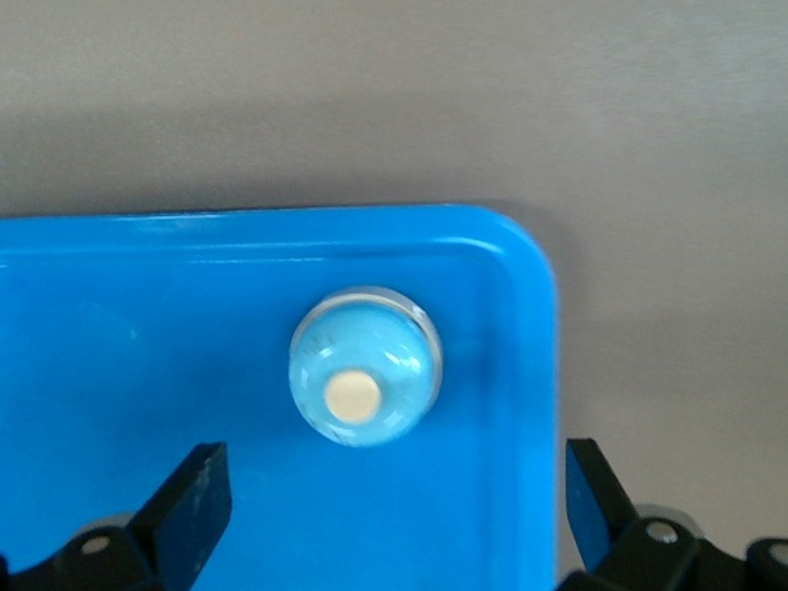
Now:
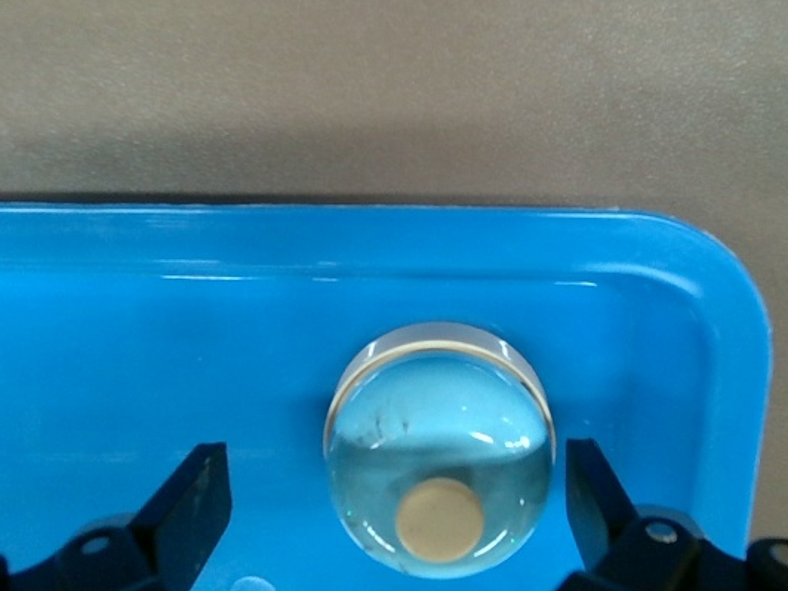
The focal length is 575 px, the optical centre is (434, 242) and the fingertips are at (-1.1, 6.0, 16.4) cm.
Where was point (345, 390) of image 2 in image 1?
[300, 330]
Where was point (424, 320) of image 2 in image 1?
[354, 284]
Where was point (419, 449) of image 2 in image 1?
[342, 356]
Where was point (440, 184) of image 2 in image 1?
[357, 195]
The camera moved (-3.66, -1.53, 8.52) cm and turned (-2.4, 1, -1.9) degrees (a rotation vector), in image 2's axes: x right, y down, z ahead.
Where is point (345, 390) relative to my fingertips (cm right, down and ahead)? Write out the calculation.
In image 1: (300, 330)
Lens distortion: small
With the camera's turn undone = (300, 330) rotated by (2.4, -1, 1.9) degrees = (288, 301)
Shift in y = 301 - 390 = -89 px
Pixels from centre = 301 - 242 = 59 px
Depth = (focal length * move down - pixels from centre * move ahead) / shift = (575 * (-1.53) - 59 * 8.52) / (-89) = (-879.75 - 502.68) / (-89) = -1382.43 / (-89) = 15.5 cm
Right of the camera = (x - centre x) * depth / focal length = (345 - 434) * 15.5 / 575 = -2.4 cm
Down from the camera = (y - centre y) * depth / focal length = (390 - 242) * 15.5 / 575 = 4.0 cm
Offset = (right, down, depth) - fingertips = (-2.4, 4.0, 15.5) - (-1.1, 6.0, 16.4) = (-1.3, -2.0, -0.9) cm
If I closed now, would that point be between the fingertips? no
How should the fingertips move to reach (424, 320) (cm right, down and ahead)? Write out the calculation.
In image 1: (354, 284)
Lens distortion: small
With the camera's turn undone = (354, 284) rotated by (2.4, -1, 1.9) degrees = (343, 257)
Shift in x = 343 - 424 = -81 px
Pixels from centre = 343 - 434 = -91 px
Depth = (focal length * move right - pixels from centre * move ahead) / shift = (575 * (-3.66) - (-91) * 8.52) / (-81) = (-2104.5 - (-775.32)) / (-81) = -1329.18 / (-81) = 16.4 cm
Right of the camera = (x - centre x) * depth / focal length = (424 - 434) * 16.4 / 575 = -0.3 cm
Down from the camera = (y - centre y) * depth / focal length = (320 - 242) * 16.4 / 575 = 2.2 cm
Offset = (right, down, depth) - fingertips = (-0.3, 2.2, 16.4) - (-1.1, 6.0, 16.4) = (0.8, -3.8, 0.0) cm
If I closed now, would that point be between the fingertips? no
